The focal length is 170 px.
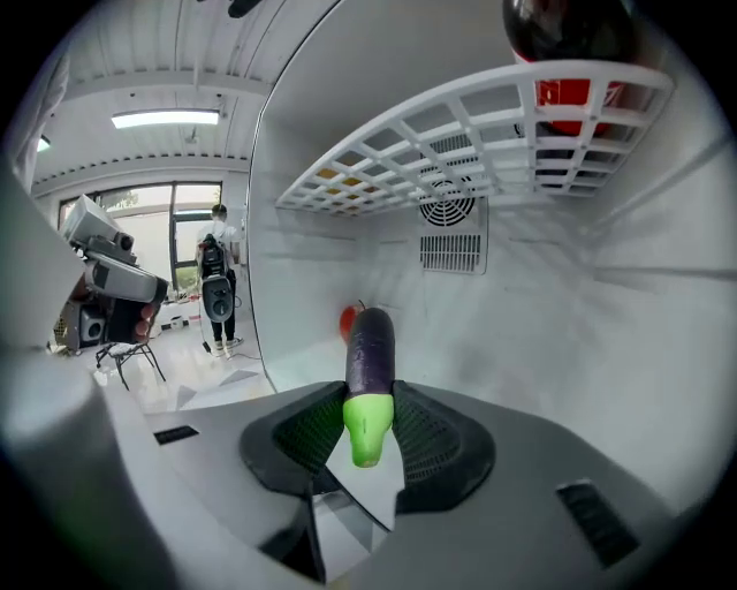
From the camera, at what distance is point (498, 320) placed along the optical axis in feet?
0.61

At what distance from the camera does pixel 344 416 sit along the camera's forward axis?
95mm

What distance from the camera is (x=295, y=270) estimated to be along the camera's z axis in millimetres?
262

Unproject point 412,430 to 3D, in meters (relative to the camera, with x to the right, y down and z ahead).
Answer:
(0.023, 0.072, 0.077)

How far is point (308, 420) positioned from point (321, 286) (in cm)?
24.7

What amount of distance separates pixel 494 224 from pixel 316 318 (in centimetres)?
30.3

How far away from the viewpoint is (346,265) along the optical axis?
327 millimetres

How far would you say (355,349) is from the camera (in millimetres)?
117

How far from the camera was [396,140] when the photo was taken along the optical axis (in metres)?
0.24

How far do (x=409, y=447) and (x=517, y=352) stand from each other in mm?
181

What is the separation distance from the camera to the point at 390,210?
0.28 meters

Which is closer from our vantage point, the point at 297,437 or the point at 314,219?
the point at 297,437

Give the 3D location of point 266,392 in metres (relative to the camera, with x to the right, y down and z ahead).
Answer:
(-0.181, 0.172, 0.257)

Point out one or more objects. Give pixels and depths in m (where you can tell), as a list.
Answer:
- eggplant [372, 345]: 0.119 m
- wire shelf [461, 138]

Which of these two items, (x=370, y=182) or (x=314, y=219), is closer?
(x=370, y=182)

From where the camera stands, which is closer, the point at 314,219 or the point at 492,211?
the point at 492,211

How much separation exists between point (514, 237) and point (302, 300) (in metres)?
0.31

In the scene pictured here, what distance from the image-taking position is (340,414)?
0.317 feet
